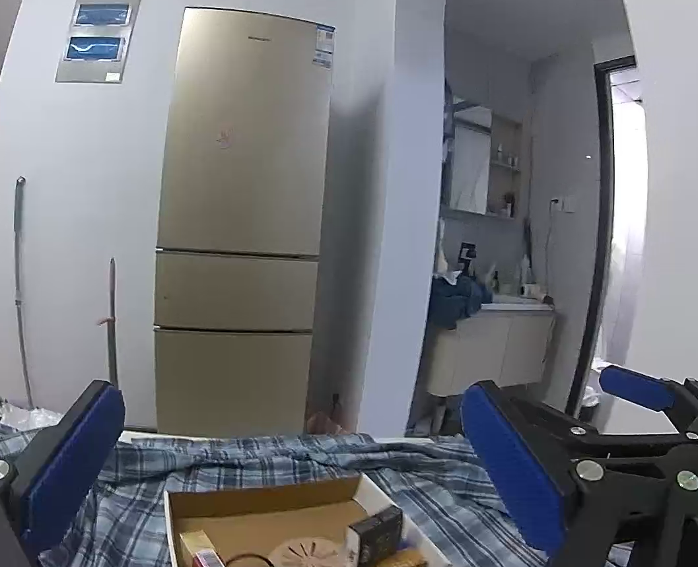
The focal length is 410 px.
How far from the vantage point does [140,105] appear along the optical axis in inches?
56.68

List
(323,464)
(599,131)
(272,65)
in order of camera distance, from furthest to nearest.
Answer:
(599,131) > (272,65) > (323,464)

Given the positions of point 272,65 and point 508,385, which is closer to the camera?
point 272,65

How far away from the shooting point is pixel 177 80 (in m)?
1.057

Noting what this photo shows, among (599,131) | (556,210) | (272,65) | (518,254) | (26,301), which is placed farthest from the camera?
(518,254)

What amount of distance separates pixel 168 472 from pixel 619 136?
2483 millimetres

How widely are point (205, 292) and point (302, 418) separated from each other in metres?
0.565

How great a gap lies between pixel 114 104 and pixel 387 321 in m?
1.456

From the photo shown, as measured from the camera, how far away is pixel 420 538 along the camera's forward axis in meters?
0.354

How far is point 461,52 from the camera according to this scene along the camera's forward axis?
1982 millimetres

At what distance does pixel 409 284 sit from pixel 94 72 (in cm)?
161.7

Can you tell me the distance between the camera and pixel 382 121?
149.1cm

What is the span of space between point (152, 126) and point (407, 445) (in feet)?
5.172

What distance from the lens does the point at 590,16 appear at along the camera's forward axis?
58.70 inches

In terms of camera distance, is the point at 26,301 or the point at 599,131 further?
the point at 599,131

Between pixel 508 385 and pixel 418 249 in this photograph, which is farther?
pixel 508 385

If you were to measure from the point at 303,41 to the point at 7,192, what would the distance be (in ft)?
4.578

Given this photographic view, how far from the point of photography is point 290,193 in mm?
1258

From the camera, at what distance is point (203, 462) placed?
1.581ft

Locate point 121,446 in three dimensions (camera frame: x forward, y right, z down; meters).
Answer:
(0.413, -0.272, 0.206)

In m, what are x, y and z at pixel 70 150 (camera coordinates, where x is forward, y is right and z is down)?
(1.353, -1.163, -0.561)

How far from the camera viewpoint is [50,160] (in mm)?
1322

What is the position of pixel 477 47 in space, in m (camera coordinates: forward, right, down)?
(2.020, 0.806, -1.365)
